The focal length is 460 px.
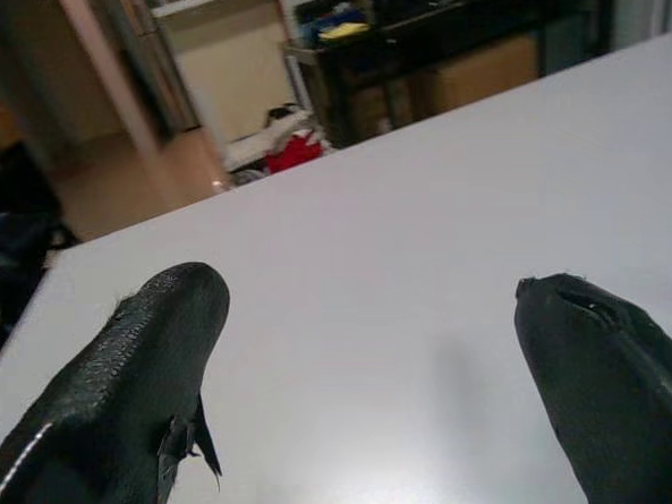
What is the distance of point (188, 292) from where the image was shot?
84 mm

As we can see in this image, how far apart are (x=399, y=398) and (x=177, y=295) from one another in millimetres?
184

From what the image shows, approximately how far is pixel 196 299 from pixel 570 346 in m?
0.067

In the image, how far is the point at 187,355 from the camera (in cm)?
7.9

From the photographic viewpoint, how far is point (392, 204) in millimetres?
431

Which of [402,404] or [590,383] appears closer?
[590,383]

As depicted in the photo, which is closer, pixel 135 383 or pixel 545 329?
pixel 135 383

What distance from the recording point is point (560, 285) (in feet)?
0.280

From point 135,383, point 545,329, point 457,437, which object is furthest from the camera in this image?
point 457,437

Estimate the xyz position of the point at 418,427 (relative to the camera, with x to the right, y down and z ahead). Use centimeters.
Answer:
(4.0, 8.4, 22.2)

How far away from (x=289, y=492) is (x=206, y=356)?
0.144 metres

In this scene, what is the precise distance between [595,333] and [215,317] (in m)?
0.070

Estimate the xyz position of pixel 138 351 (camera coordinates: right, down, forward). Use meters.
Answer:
(-0.028, 0.014, 0.066)

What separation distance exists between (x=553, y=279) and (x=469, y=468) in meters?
0.141

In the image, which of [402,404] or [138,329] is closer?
[138,329]

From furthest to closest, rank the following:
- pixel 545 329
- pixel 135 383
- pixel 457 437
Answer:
pixel 457 437, pixel 545 329, pixel 135 383

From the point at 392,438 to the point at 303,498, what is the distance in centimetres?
4.9

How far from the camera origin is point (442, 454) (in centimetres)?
20.6

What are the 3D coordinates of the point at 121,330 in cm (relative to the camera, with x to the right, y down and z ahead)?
(-3.2, 1.2, 6.9)

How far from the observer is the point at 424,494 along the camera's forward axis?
0.194 m

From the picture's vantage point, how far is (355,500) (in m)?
0.199

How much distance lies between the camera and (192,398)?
8.1 centimetres

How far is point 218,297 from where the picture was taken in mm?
97
